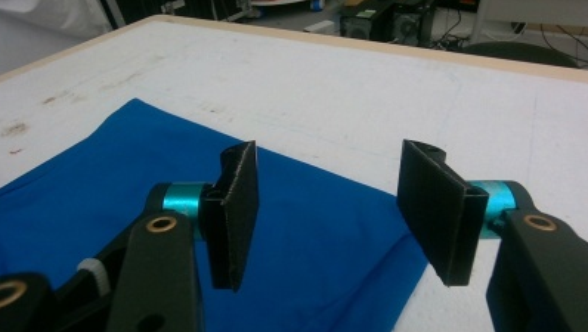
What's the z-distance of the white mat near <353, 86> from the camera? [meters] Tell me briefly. 0.370 m from the camera.
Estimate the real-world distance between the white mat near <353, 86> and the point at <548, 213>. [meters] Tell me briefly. That's roughly 0.224 m.
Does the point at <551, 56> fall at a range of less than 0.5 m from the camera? No
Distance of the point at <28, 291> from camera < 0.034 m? No
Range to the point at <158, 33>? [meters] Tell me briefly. The depth is 0.592 m.
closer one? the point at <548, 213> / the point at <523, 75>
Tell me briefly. That's the point at <548, 213>.
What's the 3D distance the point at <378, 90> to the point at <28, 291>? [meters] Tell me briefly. About 0.349 m apart.
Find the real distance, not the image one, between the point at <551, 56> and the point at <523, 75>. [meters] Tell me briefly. They're about 0.702 m apart.
